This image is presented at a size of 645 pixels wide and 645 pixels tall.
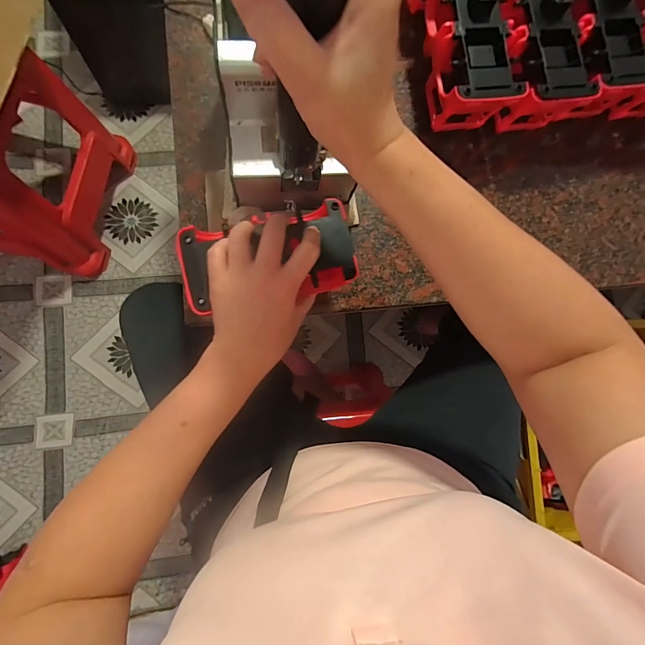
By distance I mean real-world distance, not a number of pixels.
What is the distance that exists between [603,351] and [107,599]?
36.4 cm

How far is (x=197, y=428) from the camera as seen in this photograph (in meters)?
0.30

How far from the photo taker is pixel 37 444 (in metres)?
0.99

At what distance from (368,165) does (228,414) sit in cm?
22.1

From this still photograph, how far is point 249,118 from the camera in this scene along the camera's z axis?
1.113 ft

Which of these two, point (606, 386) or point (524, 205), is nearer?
point (606, 386)

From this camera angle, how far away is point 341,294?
1.384ft

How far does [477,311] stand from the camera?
0.26 meters

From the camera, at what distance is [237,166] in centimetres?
33.6

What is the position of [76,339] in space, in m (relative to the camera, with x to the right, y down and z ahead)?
(-0.693, 0.045, 1.034)

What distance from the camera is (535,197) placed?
46.6 centimetres

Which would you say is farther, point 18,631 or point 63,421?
point 63,421

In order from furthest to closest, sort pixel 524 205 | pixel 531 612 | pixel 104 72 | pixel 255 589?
pixel 104 72, pixel 524 205, pixel 255 589, pixel 531 612

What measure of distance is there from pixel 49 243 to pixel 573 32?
1056 millimetres

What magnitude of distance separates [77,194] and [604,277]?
1050 mm

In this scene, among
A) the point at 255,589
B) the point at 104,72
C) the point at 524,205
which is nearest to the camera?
the point at 255,589

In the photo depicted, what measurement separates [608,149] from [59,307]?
4.126ft

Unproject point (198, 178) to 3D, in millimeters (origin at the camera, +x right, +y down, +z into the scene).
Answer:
(-145, -168, 422)

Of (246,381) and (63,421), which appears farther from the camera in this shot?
(63,421)

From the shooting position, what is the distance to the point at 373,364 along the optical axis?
43.75 inches

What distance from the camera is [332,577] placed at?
218 mm

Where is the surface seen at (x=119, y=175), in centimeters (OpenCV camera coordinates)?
(-59.2, -43.0, 105.2)

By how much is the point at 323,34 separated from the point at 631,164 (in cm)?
52.4
